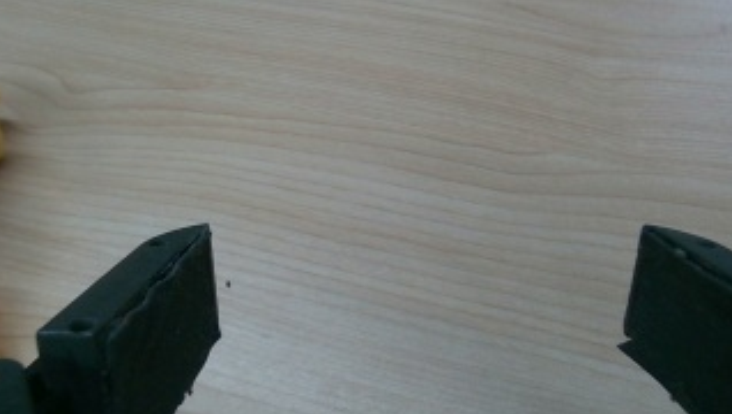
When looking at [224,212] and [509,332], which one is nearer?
[509,332]

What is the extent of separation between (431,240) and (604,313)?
5.7cm

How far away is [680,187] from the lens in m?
0.168

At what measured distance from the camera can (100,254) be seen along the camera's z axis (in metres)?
0.182

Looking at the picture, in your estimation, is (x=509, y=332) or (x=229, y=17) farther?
(x=229, y=17)

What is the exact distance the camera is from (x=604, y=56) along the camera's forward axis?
8.38 inches

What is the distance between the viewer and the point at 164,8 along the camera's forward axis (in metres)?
0.281

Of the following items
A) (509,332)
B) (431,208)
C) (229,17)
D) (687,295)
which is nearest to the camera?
(687,295)

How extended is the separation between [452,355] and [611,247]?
0.206 feet

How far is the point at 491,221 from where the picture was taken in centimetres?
16.9

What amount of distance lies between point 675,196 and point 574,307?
5.7cm

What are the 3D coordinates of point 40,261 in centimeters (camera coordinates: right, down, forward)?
(-11.8, 2.0, 18.3)

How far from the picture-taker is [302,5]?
0.870ft

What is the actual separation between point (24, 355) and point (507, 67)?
0.209m

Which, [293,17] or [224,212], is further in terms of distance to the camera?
[293,17]

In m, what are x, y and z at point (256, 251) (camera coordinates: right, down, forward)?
(-0.038, 0.016, 0.174)

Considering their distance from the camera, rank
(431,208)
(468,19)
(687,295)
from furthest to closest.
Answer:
(468,19) → (431,208) → (687,295)

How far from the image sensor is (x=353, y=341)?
0.150 metres

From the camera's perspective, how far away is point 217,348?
154 millimetres

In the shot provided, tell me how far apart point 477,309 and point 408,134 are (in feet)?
0.258

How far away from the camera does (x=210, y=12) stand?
272 mm

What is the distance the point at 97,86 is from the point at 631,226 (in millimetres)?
240

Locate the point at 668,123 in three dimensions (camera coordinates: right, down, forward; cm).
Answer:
(11.4, -3.2, 18.6)
